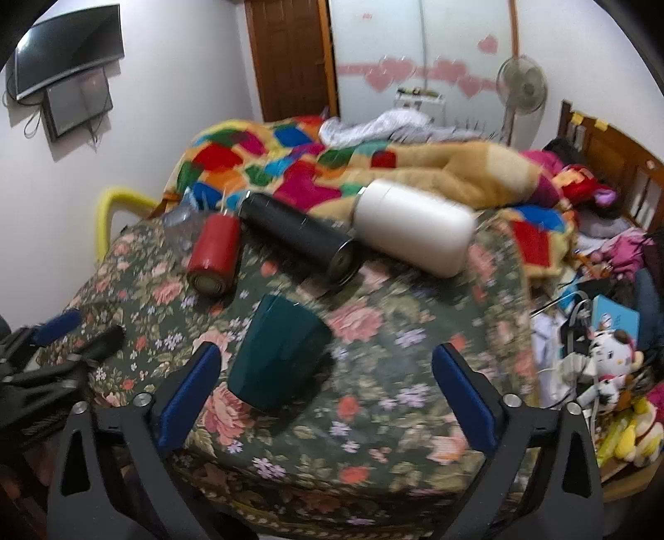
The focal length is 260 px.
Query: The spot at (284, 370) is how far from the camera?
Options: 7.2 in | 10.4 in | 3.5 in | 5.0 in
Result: 7.2 in
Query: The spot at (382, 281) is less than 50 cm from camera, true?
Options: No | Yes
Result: Yes
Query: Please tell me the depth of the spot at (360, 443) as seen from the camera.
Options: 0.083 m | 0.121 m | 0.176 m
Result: 0.176 m
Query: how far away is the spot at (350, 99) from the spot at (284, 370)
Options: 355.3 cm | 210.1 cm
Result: 210.1 cm
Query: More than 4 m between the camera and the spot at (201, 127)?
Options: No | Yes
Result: No
